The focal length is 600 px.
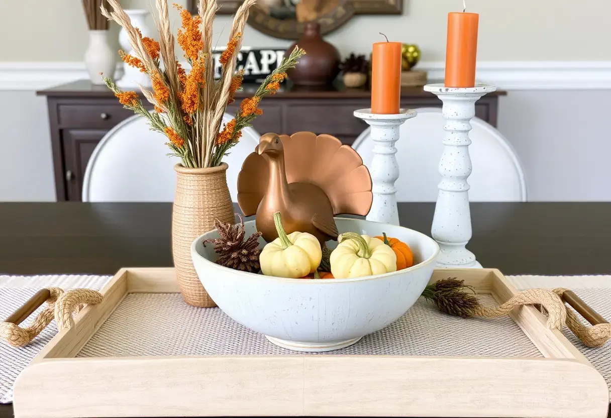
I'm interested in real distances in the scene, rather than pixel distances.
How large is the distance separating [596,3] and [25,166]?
2724 mm

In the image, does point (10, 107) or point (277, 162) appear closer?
point (277, 162)

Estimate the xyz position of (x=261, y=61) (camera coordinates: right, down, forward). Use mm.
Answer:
(-190, -632, 2570)

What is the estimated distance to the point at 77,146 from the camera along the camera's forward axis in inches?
95.1

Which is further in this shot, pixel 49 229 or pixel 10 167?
pixel 10 167

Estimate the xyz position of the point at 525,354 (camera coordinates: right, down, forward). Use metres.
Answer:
(0.24, 0.16, 0.66)

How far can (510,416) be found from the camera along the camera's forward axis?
0.56 m

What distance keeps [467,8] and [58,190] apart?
1.90 meters

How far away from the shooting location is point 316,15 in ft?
8.58

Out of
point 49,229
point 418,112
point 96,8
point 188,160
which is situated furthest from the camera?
point 96,8

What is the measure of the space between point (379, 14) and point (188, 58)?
6.83 ft

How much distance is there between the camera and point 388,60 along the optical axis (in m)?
0.85

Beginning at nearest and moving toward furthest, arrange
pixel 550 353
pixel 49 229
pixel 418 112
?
pixel 550 353
pixel 49 229
pixel 418 112

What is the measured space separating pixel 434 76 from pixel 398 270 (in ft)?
7.09

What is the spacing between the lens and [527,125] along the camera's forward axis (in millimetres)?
2777

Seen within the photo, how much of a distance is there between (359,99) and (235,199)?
92 cm

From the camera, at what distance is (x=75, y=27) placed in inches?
107

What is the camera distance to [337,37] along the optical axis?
2.66m

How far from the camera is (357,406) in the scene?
0.57m

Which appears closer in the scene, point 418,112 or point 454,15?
point 454,15

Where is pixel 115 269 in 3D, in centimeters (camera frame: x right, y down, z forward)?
(-31, 10, 97)

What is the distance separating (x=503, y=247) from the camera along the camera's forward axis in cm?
108

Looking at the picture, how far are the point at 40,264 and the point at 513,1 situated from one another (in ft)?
7.73
